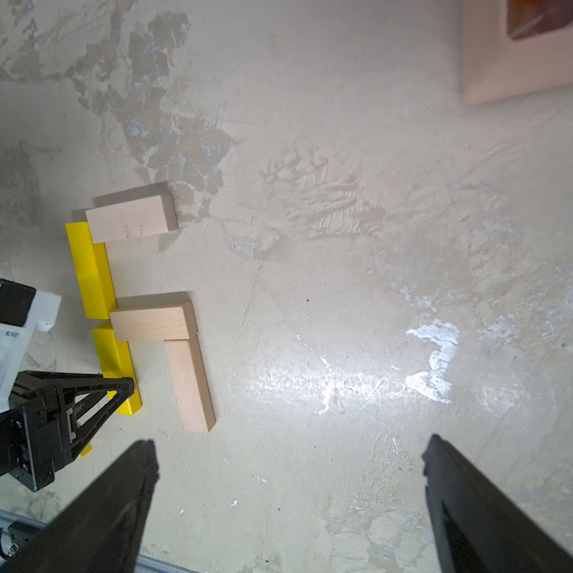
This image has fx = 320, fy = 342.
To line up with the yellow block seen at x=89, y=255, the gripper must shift left.
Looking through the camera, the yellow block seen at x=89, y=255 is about 12.0 in away.
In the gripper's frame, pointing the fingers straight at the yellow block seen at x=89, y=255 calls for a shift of 7.6 in left and 1.0 in down.
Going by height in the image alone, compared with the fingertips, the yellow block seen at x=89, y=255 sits higher.
